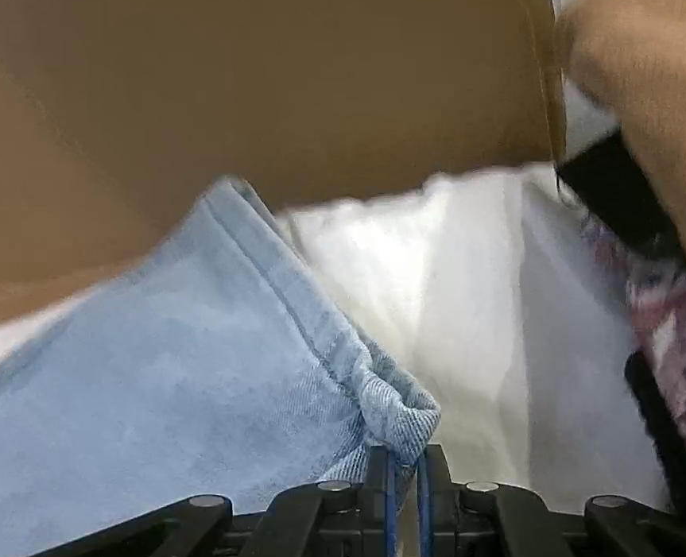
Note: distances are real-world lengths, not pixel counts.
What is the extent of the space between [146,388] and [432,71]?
180mm

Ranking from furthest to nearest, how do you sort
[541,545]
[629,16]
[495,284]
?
[495,284] > [629,16] > [541,545]

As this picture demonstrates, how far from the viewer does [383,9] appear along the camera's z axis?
0.210 metres

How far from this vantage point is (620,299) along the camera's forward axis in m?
0.187

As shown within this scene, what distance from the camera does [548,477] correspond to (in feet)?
0.542

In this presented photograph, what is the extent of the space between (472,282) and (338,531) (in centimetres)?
13.9

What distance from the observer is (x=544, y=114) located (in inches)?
9.66

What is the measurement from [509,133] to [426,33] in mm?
64

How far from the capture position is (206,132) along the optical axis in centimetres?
27.1

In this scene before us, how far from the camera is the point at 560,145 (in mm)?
260

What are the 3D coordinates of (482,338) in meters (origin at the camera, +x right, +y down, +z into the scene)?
(0.048, 0.020, 0.200)

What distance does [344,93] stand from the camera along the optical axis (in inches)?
9.67

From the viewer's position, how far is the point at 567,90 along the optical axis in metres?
0.248

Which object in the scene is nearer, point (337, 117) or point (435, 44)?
point (435, 44)

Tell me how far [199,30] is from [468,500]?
0.207 metres

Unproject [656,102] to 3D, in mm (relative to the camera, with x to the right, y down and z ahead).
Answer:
(61, -36, 103)

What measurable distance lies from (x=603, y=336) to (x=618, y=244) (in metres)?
0.044

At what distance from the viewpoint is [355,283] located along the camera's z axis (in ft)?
0.754

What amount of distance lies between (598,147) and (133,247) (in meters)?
0.274

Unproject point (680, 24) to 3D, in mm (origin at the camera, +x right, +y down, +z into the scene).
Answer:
(85, -68, 125)

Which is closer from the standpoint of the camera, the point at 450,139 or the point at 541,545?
the point at 541,545

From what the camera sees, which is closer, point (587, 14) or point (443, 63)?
point (587, 14)

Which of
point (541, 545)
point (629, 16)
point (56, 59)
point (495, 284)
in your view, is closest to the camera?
point (541, 545)
